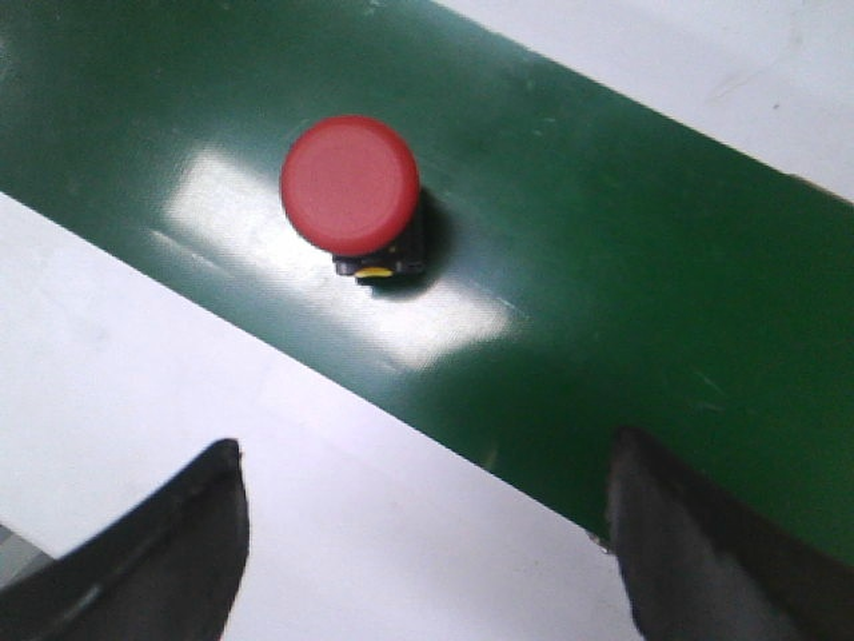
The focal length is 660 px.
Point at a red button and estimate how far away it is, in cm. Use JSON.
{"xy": [351, 187], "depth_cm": 17.9}
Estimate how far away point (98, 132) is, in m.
0.265
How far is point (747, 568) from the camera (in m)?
0.072
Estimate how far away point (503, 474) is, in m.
0.241
